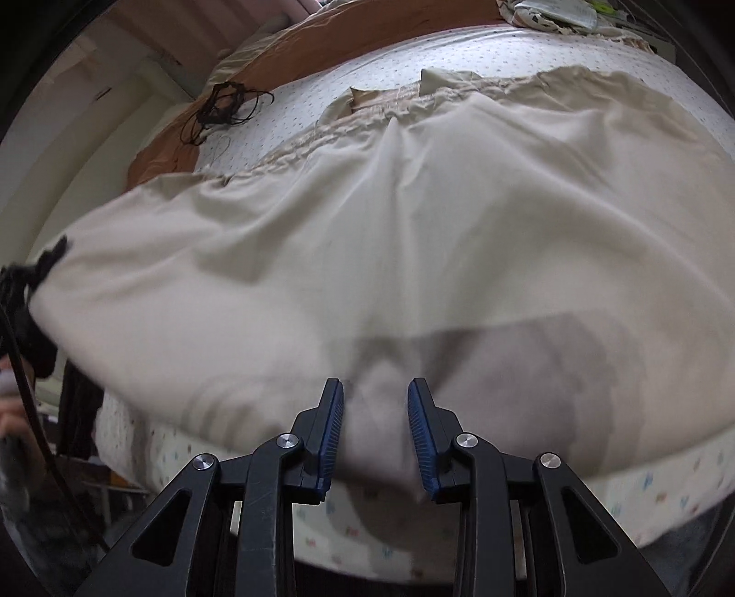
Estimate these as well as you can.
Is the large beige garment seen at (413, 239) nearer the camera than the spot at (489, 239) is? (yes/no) no
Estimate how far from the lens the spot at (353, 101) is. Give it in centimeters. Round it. 30cm
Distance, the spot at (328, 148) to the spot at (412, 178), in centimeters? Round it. 12cm
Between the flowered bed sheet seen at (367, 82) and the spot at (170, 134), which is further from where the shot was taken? the spot at (170, 134)
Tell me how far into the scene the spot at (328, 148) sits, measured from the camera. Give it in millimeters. 249mm
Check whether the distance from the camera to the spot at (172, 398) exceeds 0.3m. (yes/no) no
